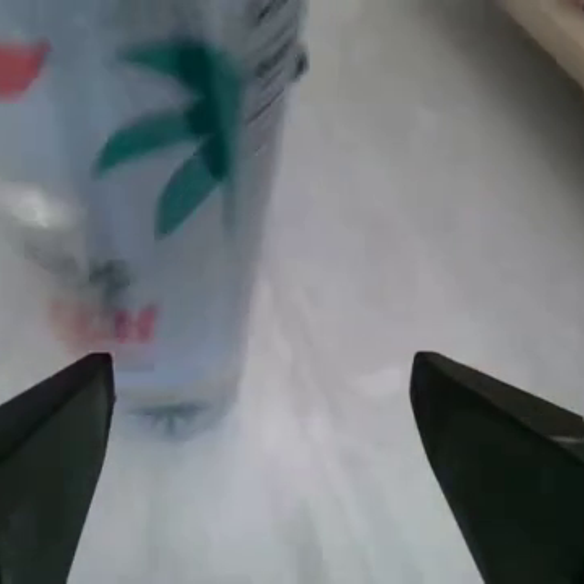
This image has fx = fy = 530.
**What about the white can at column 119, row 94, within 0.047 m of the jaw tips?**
No.

